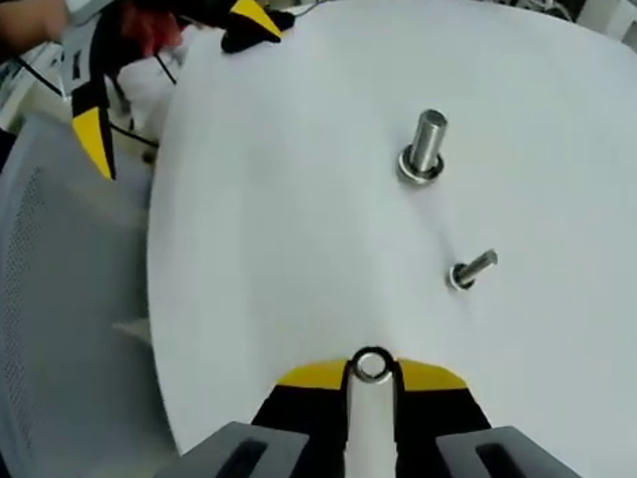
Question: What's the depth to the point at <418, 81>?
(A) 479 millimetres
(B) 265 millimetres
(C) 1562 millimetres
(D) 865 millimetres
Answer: B

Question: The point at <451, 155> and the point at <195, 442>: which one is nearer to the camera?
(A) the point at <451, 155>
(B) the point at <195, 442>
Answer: B

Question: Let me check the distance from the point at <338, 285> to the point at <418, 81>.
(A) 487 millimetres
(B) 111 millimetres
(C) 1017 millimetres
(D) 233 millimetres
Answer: D

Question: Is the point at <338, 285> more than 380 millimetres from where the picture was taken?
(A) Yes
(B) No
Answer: B

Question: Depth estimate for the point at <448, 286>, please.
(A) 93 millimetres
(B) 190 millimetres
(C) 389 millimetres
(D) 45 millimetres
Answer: B

